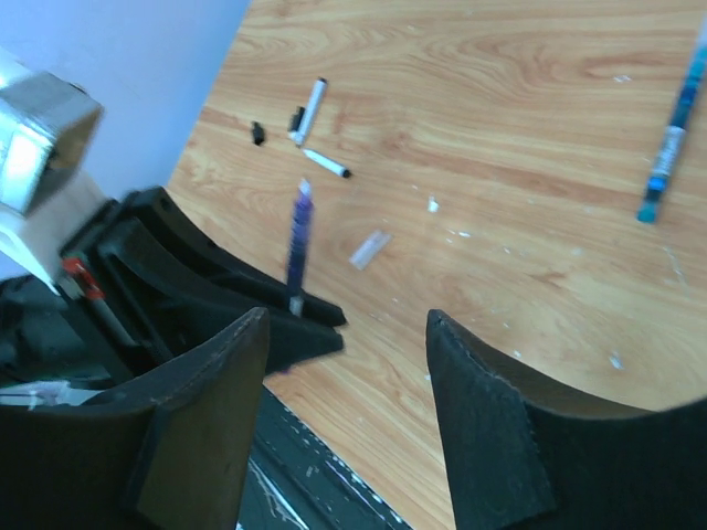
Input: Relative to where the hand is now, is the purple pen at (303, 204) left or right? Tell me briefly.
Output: Easy: left.
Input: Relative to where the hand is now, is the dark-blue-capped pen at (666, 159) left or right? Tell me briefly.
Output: Easy: right.
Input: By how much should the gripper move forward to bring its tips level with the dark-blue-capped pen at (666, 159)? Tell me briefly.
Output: I'd say 134 mm.
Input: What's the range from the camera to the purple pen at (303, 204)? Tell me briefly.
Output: Somewhere near 188 mm.
